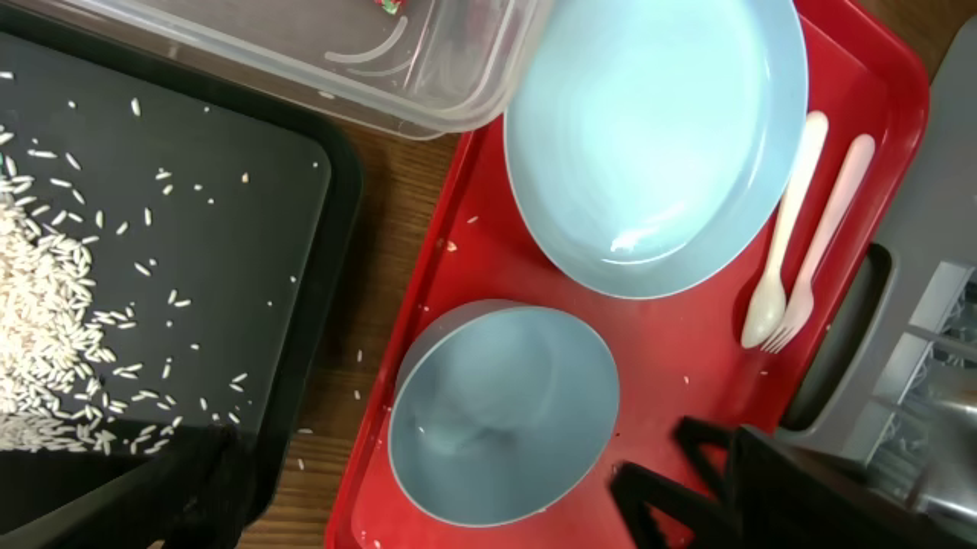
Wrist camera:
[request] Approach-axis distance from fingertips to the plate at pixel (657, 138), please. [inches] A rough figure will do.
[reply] 8 in
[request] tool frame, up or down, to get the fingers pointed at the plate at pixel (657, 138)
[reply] up
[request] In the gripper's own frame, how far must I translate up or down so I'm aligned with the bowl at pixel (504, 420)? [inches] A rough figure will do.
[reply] 5 in down
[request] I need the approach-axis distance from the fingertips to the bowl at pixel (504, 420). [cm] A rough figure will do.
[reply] 15 cm
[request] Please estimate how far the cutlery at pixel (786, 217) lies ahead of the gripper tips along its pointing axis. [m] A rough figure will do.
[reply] 0.23 m
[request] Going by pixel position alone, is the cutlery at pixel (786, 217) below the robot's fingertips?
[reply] no
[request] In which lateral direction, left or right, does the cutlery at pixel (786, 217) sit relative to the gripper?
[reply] right
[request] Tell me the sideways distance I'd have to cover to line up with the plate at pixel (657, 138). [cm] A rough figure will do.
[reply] 9 cm to the right
